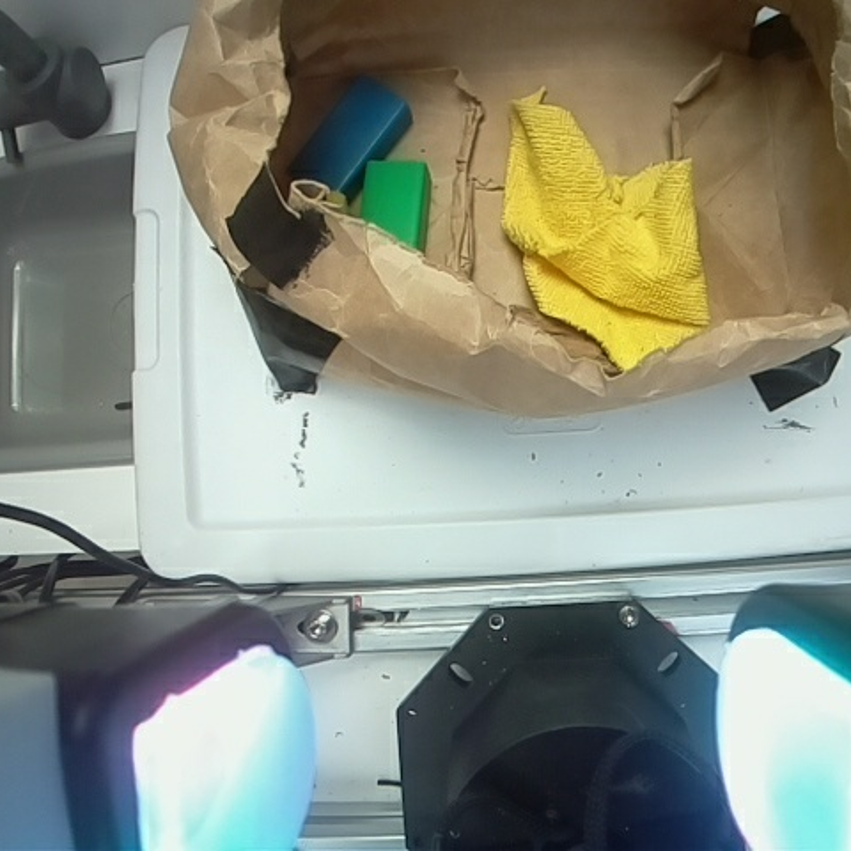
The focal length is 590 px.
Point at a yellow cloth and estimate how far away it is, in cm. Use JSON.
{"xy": [607, 240], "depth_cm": 26.0}
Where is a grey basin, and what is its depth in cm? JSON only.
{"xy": [39, 320], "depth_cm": 33.5}
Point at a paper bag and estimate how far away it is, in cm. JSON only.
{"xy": [484, 364], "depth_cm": 16.5}
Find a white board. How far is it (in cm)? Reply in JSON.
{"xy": [571, 481], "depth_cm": 27.7}
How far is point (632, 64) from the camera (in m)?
0.289
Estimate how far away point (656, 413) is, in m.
0.277
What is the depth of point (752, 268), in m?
0.283
